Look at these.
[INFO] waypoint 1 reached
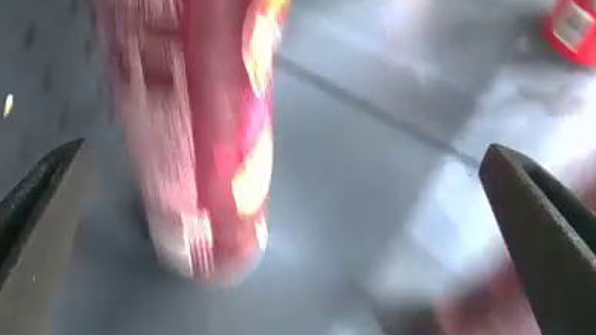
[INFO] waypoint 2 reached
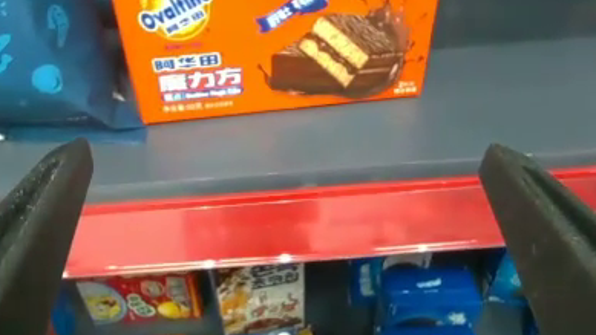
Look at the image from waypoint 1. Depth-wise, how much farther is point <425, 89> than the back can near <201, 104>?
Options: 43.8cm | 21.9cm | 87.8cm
21.9cm
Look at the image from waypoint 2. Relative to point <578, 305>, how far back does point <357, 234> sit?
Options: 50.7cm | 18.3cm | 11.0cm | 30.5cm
18.3cm
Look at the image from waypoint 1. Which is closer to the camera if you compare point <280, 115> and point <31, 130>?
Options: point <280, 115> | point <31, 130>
point <31, 130>
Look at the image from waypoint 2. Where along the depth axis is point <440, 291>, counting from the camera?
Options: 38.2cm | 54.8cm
54.8cm
